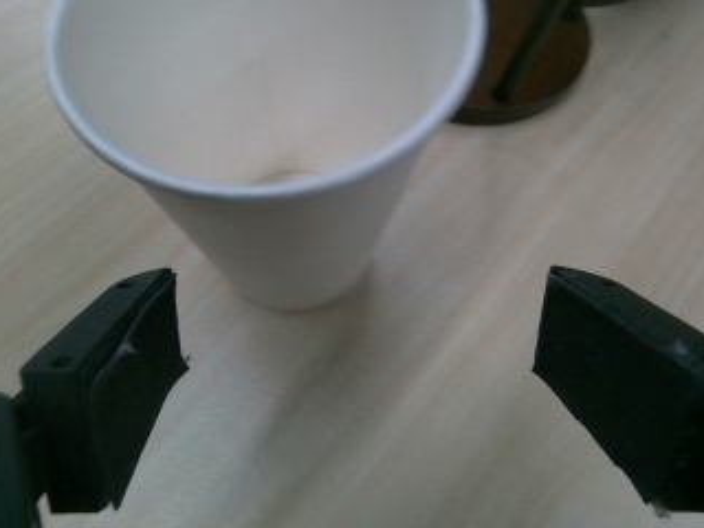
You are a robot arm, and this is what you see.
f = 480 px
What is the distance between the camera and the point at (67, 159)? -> 205mm
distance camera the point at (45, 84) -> 222mm
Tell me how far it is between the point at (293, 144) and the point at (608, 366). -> 148mm
